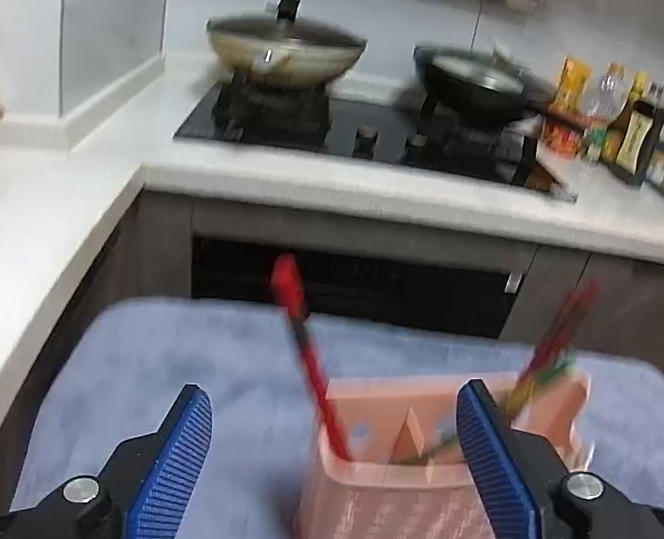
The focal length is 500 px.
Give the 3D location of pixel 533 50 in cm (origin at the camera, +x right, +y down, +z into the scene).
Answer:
(54.4, -58.7, 117.6)

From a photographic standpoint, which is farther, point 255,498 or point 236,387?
point 236,387

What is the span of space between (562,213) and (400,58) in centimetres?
61.5

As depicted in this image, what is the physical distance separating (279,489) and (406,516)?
13.7cm

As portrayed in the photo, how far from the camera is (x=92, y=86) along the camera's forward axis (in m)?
0.764

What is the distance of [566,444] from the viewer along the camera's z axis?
12.08 inches

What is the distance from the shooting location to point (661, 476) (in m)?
0.394

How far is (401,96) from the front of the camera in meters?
1.218

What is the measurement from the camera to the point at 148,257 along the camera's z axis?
80.8cm

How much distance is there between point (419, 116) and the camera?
1.151 metres

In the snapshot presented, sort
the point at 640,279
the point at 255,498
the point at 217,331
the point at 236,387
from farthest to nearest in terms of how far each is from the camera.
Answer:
the point at 640,279, the point at 217,331, the point at 236,387, the point at 255,498

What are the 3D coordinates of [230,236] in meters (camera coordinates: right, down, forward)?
(-0.164, -0.053, 0.794)

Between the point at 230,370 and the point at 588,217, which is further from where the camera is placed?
the point at 588,217

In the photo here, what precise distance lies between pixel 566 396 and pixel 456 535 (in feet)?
0.396

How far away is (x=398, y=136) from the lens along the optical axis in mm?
1002

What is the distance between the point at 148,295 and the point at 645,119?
45.85 inches

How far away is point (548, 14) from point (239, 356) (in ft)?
3.930

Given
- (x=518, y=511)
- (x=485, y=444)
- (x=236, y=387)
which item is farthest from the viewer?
(x=236, y=387)

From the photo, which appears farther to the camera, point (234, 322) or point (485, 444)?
point (234, 322)

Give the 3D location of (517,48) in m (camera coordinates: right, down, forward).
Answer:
(0.495, -0.588, 1.174)

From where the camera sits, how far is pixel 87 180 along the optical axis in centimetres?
62.5

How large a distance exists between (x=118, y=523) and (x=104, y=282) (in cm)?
61.8

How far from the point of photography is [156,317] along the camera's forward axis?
0.515 metres
